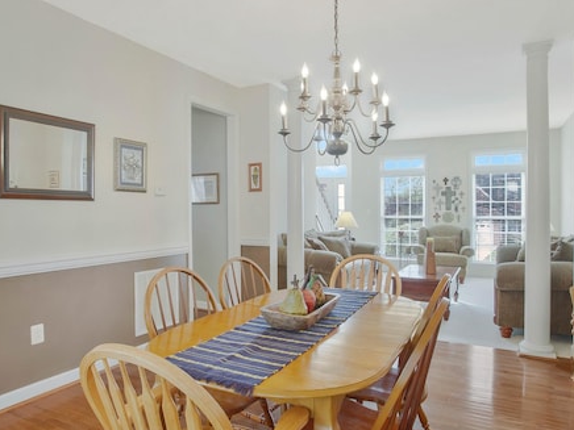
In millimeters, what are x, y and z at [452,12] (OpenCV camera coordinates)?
(1141, -1411, 2968)

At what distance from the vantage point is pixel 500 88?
4912 millimetres

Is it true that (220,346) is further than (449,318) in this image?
No

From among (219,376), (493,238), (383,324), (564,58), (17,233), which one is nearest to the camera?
(219,376)

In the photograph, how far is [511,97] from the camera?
17.5 feet

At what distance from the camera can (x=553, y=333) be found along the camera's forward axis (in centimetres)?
393

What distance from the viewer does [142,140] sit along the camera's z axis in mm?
3402

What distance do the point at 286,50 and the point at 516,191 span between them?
6.00m

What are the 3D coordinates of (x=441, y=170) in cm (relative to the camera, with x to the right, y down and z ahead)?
(297, -87, 824)

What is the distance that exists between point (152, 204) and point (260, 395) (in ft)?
8.66

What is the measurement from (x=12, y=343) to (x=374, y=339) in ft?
7.29

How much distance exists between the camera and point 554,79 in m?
4.57

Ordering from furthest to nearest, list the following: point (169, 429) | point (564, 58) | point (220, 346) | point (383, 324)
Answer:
point (564, 58) → point (383, 324) → point (220, 346) → point (169, 429)

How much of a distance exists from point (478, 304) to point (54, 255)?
16.3ft

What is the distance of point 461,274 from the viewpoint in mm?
6655

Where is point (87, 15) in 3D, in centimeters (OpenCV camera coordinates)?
(-141, -141, 285)

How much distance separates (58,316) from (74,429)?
81cm

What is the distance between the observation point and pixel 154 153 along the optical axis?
3519 millimetres

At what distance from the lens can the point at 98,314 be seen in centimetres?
303

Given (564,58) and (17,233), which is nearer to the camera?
(17,233)

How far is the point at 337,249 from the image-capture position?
6.19 meters

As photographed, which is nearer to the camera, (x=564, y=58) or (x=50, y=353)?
(x=50, y=353)

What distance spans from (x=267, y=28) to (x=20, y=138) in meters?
1.90
